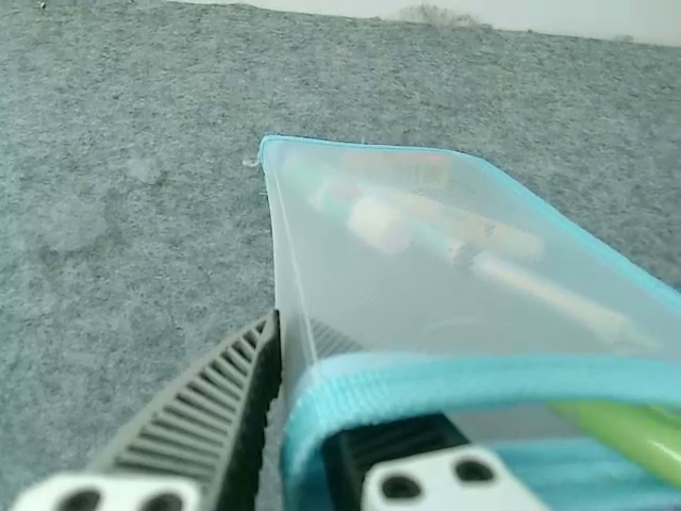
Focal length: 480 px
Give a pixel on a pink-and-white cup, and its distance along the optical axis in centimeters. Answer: pink-and-white cup not visible
What is the distance between the camera and the surface at (201, 161)? Answer: 25.1 centimetres
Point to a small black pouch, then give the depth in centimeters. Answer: no small black pouch in this image
